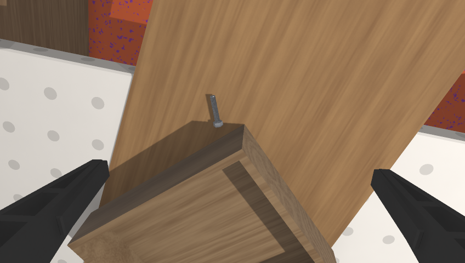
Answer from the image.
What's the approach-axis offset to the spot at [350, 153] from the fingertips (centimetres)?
16.4 centimetres
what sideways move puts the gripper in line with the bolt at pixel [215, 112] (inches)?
0.9 inches left
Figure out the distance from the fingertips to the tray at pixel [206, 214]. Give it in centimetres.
23.3 centimetres
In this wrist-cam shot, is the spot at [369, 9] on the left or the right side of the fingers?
right
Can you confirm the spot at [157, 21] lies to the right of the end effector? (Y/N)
N
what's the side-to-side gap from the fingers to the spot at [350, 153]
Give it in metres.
0.104 metres right
